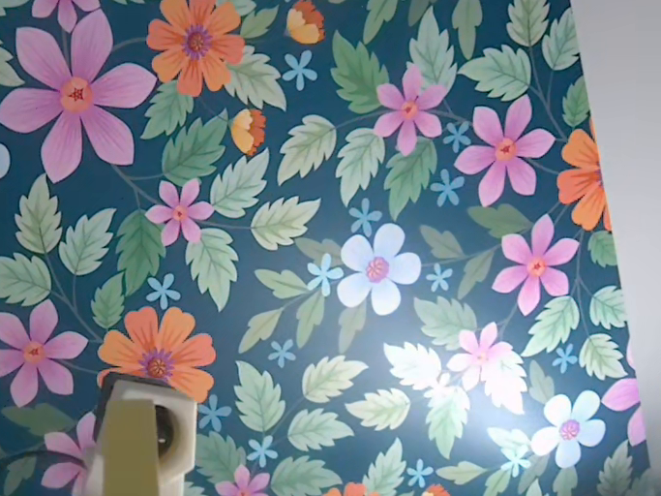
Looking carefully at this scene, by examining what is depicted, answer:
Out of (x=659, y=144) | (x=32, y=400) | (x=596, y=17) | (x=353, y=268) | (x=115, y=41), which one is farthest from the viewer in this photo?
(x=659, y=144)

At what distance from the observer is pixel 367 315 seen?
2.343 feet

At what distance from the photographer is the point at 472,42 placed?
2.292 feet

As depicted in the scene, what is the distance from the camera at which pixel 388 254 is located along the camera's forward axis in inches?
27.87

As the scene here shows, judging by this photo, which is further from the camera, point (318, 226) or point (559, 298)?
point (559, 298)

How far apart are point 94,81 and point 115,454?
19.81 inches

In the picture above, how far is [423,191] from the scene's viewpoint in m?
0.710

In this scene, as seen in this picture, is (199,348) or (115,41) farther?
(199,348)

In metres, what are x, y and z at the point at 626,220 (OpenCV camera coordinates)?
(0.310, -0.028, 0.849)

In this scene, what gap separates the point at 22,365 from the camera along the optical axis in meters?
0.578

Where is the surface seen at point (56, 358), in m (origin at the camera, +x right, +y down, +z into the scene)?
(-0.266, 0.103, 0.589)

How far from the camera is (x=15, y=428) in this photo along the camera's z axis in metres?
0.589

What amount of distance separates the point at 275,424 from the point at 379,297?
0.544ft

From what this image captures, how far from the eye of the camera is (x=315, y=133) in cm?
64.8

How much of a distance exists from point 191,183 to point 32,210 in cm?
15.1

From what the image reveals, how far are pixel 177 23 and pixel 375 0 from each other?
0.191m

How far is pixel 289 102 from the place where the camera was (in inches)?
24.81

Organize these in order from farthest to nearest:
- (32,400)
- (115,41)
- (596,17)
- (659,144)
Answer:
1. (659,144)
2. (596,17)
3. (32,400)
4. (115,41)

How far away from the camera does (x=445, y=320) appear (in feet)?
2.470

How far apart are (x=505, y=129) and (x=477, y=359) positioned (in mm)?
232

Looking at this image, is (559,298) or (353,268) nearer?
(353,268)

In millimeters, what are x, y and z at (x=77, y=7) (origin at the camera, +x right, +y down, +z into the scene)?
(-218, -197, 529)

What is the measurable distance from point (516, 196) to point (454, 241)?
7.9 centimetres
